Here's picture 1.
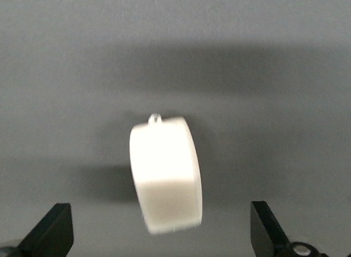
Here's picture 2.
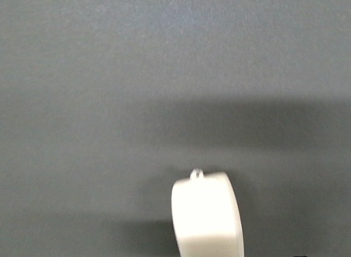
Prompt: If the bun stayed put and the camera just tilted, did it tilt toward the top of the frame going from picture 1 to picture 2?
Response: Yes

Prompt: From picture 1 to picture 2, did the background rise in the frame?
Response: No

